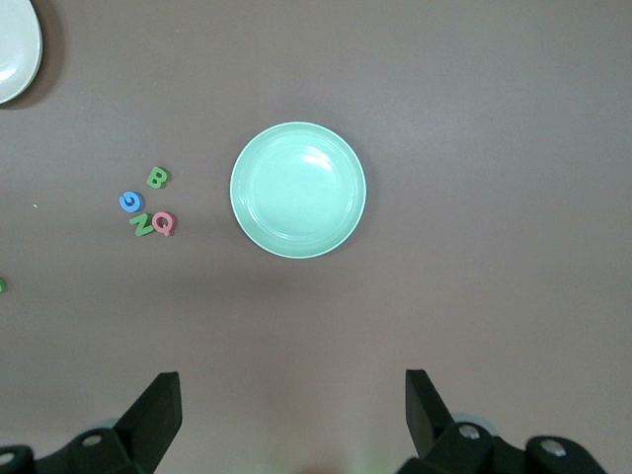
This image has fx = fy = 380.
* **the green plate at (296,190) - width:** 19.9 centimetres
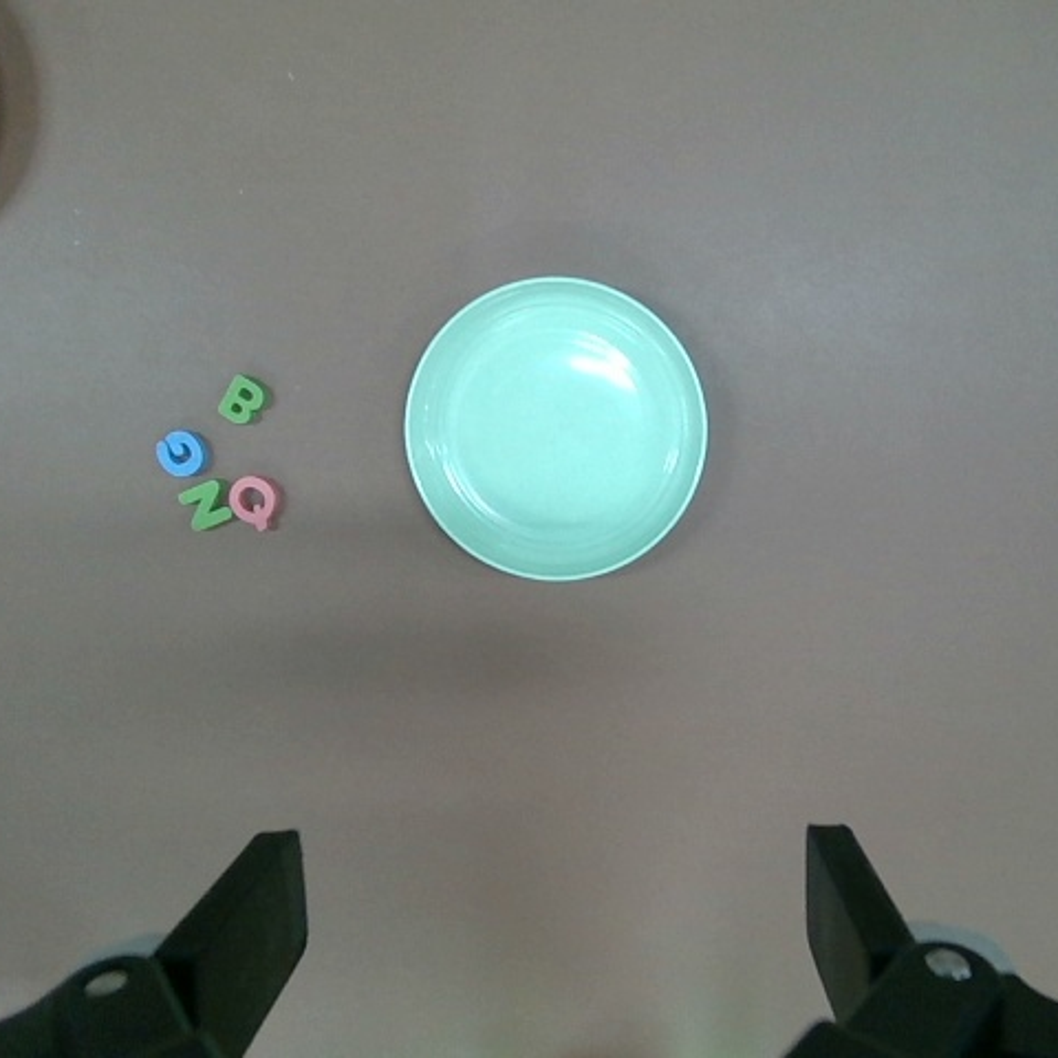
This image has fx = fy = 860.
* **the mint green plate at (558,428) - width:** 19.8 centimetres
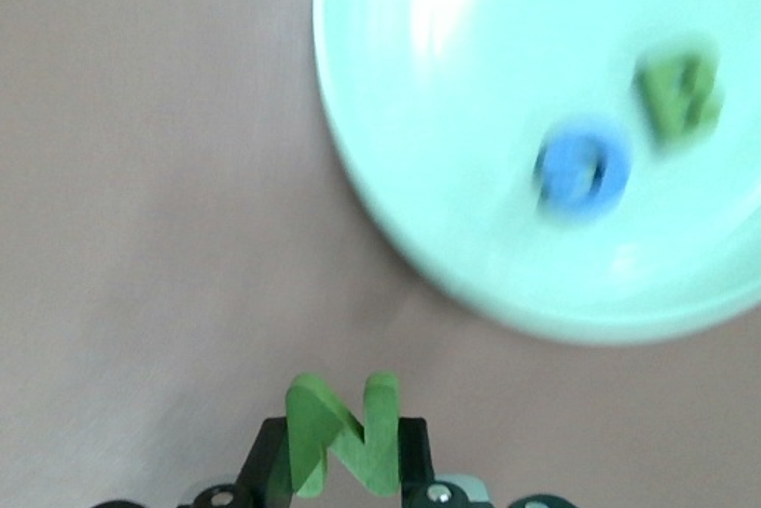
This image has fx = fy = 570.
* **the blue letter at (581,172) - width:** 3.2 centimetres
